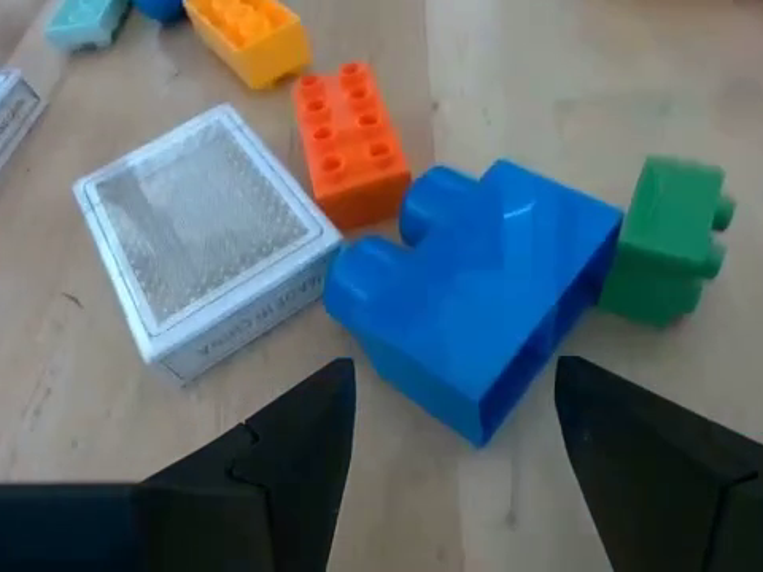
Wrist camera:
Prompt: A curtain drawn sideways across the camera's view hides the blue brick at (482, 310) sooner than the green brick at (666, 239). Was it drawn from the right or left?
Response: Left.

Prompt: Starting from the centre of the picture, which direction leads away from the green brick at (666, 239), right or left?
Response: Left.

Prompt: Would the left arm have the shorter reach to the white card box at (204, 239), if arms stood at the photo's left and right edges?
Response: Yes.

